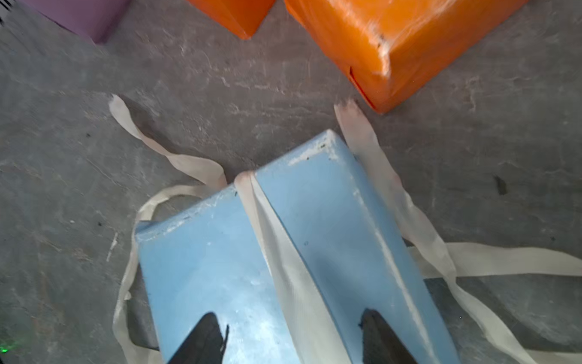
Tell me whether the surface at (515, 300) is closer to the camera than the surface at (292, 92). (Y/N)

Y

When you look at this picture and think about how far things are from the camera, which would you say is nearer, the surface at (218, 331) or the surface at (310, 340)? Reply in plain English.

I'd say the surface at (218, 331).

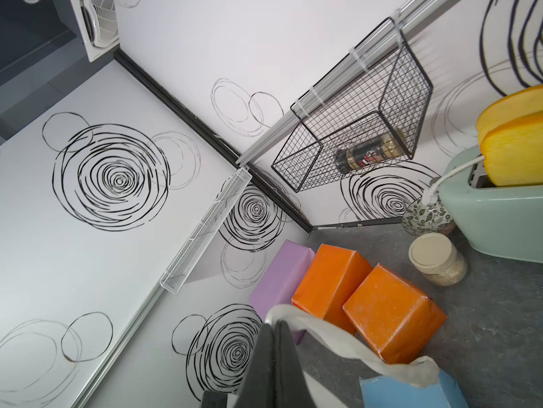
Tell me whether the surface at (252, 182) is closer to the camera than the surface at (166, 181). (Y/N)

N

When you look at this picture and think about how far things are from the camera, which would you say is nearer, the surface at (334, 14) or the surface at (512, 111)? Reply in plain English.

I'd say the surface at (512, 111).

